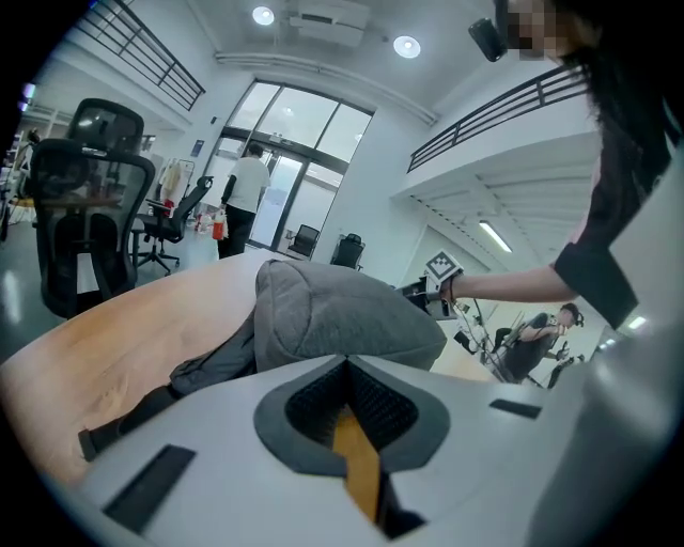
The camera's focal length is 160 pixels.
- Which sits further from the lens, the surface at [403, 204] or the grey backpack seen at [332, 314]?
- the surface at [403, 204]
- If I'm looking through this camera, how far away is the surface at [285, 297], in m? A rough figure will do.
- 0.2m
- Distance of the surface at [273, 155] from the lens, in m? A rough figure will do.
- 3.3m
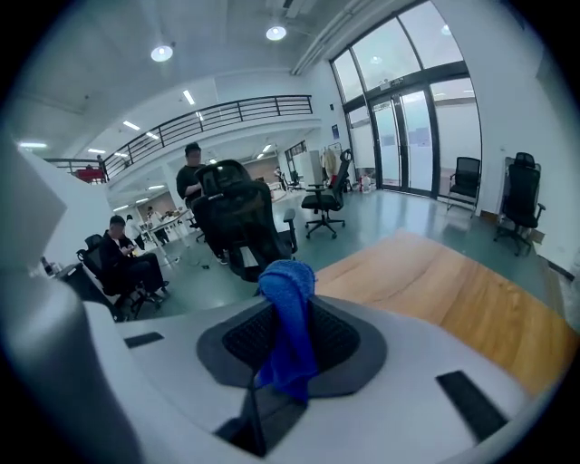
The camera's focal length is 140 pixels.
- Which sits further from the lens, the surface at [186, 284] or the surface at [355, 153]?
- the surface at [355, 153]
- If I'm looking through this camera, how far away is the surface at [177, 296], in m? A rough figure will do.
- 1.4m
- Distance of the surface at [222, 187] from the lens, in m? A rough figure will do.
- 0.6m
